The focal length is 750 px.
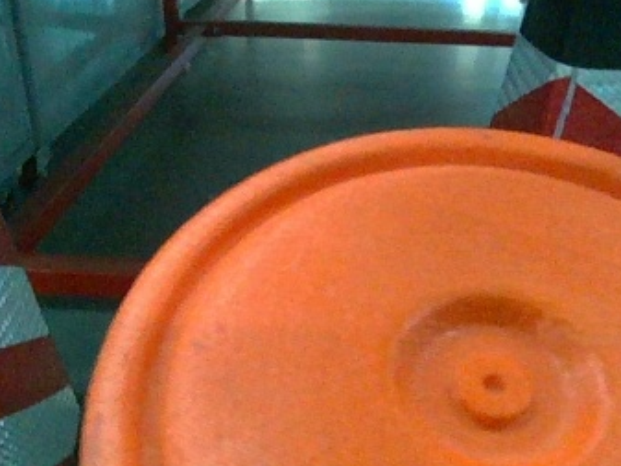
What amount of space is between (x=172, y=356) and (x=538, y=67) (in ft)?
1.474

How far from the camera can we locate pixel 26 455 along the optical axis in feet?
2.078

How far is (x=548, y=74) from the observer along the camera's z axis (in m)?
0.503

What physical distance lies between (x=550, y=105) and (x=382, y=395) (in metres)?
0.422

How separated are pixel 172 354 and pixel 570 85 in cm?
42.6

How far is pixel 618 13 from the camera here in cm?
47.2

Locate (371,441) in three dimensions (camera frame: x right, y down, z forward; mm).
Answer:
(9, 33, 115)

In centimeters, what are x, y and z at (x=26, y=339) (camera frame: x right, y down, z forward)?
(-24.7, 9.4, 64.9)

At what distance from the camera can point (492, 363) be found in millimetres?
125

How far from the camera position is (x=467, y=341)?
0.418 feet

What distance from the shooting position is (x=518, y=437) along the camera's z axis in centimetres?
11.5

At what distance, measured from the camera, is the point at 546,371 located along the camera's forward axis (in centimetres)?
12.5

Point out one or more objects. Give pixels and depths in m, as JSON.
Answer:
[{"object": "round orange plastic disc", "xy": [496, 413], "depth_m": 0.116}]

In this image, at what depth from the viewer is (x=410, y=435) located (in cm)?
11.4
